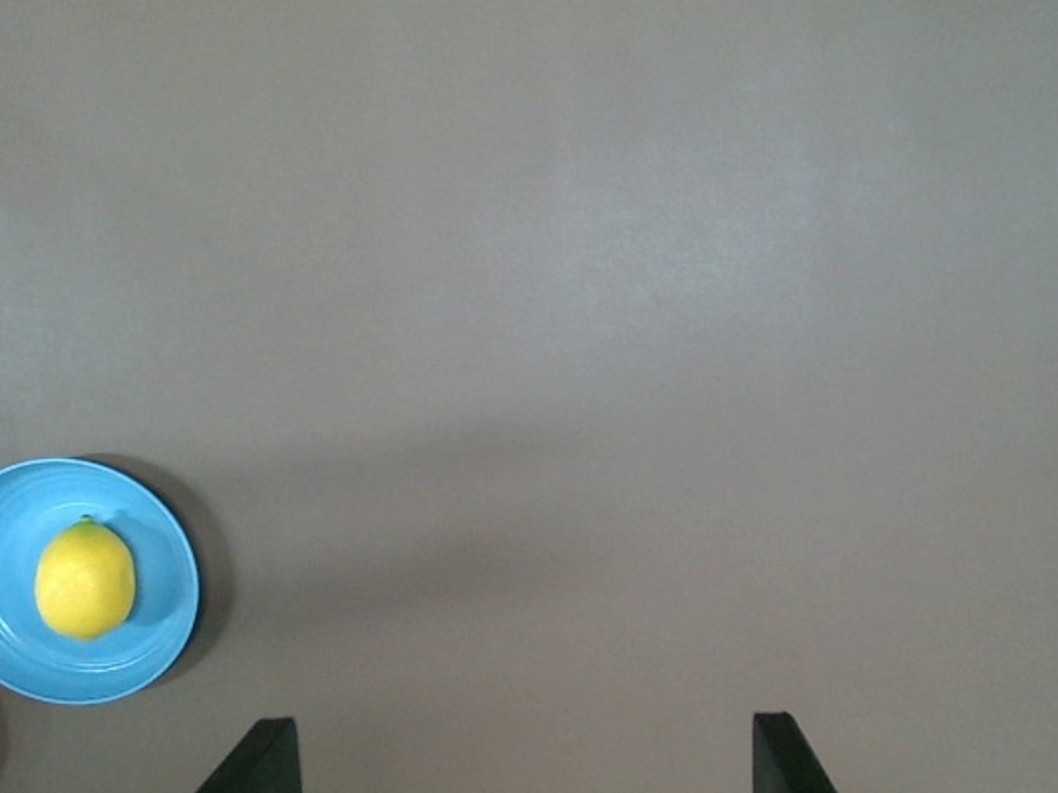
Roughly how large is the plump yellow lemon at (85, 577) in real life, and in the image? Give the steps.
Actual span ≈ 8.9 cm
Edges: (85, 517), (85, 638)
Apparent span = 638 - 517 = 121 px
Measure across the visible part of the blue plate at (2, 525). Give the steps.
Actual span ≈ 19.4 cm
Edges: (68, 460), (68, 702)
Apparent span = 702 - 460 = 242 px
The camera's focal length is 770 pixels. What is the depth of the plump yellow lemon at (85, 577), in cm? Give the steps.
Depth = focal length · actual span / apparent span = 770 · 8.9 / 121 = 56.6 cm
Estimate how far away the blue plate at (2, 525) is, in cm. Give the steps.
Depth = focal length · actual span / apparent span = 770 · 19.4 / 242 = 61.7 cm
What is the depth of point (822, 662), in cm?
64.4
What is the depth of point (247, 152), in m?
0.572
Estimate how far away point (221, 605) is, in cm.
62.0
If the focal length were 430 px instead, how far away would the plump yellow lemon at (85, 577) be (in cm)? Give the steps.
Depth = focal length · actual span / apparent span = 430 · 8.9 / 121 = 31.6 cm
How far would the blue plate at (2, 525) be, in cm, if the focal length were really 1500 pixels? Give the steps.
Depth = focal length · actual span / apparent span = 1500 · 19.4 / 242 = 120.2 cm
